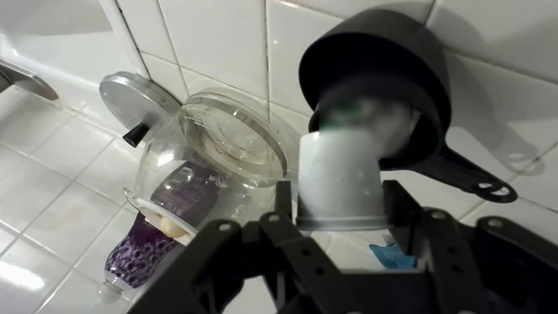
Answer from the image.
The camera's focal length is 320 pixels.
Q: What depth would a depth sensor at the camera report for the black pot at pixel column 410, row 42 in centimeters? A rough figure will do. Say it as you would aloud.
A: Seventeen centimetres.
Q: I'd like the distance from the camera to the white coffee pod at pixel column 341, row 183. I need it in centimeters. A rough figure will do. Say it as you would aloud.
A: Fifteen centimetres.
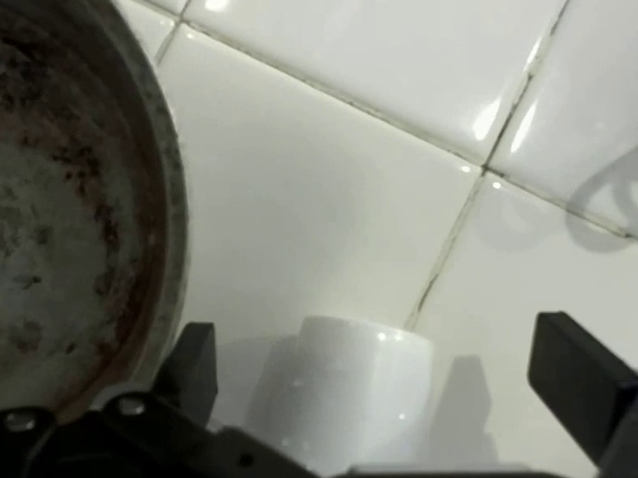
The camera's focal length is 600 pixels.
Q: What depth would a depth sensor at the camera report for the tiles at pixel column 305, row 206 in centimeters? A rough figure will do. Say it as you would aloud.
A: Nineteen centimetres.
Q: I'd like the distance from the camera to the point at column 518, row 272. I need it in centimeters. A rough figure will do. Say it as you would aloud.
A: Nineteen centimetres.
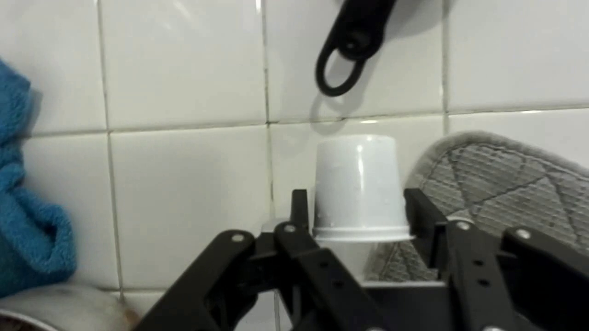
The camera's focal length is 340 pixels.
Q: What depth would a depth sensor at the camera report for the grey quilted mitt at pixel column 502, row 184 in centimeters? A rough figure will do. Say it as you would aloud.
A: Twenty centimetres.
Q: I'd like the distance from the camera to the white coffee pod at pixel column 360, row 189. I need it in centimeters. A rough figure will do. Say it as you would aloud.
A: Sixteen centimetres.
